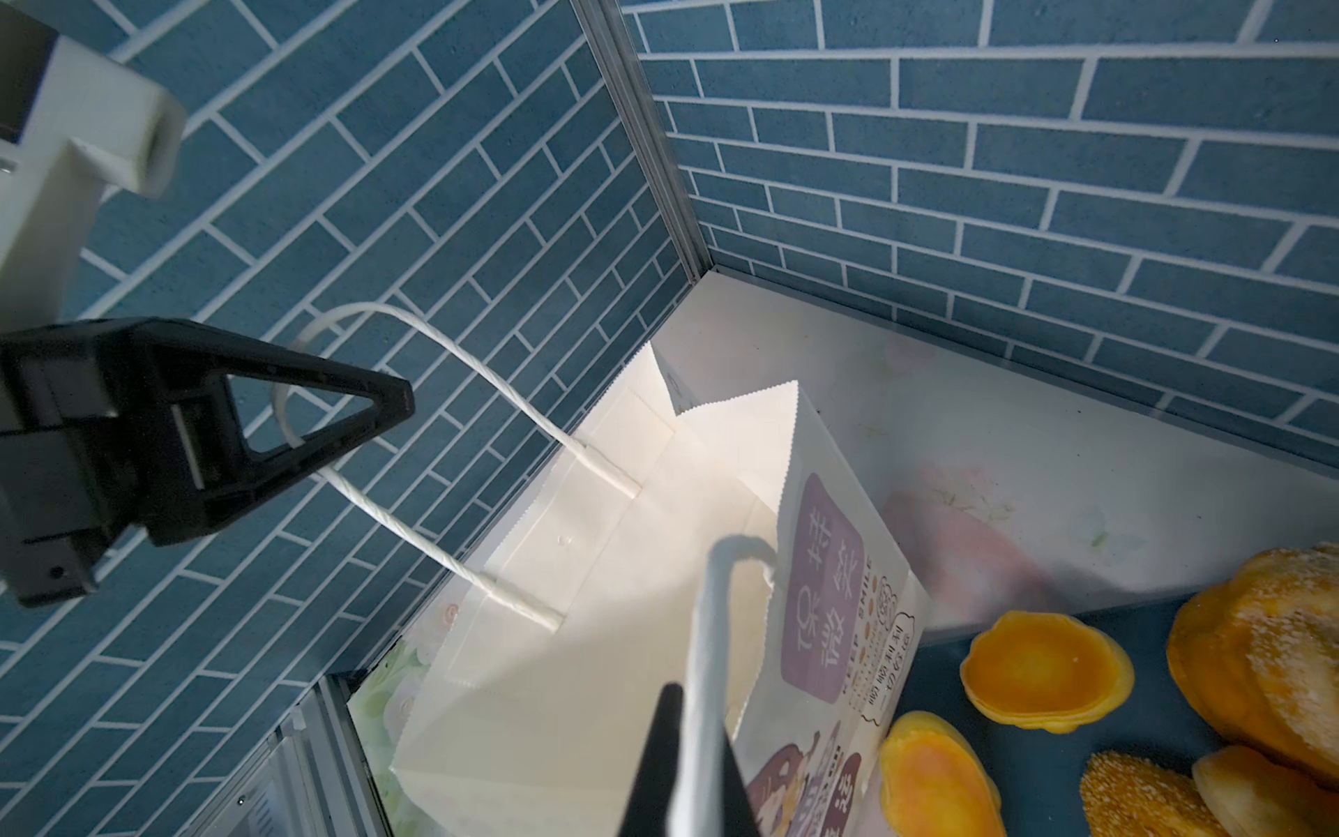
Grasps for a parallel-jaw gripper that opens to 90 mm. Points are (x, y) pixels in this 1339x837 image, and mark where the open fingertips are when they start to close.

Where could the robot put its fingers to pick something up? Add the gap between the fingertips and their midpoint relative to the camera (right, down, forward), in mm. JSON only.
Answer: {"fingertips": [[979, 613], [1093, 746]], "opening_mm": 90, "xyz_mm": [243, 152, 326]}

